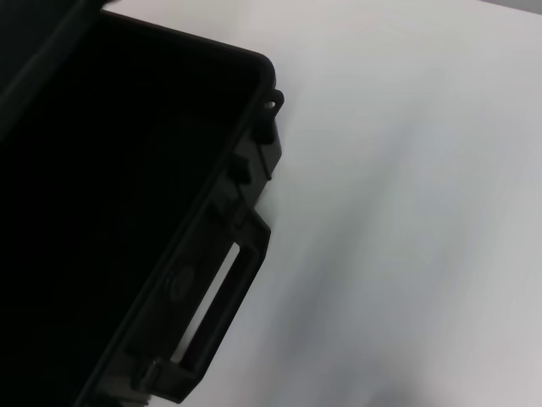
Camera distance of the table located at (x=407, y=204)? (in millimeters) 360 mm
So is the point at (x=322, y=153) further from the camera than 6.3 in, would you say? yes
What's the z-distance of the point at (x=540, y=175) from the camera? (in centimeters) 35.6 cm
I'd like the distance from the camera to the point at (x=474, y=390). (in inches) 12.4 in
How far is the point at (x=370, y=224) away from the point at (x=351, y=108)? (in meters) 0.090 m
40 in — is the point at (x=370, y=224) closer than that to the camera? yes
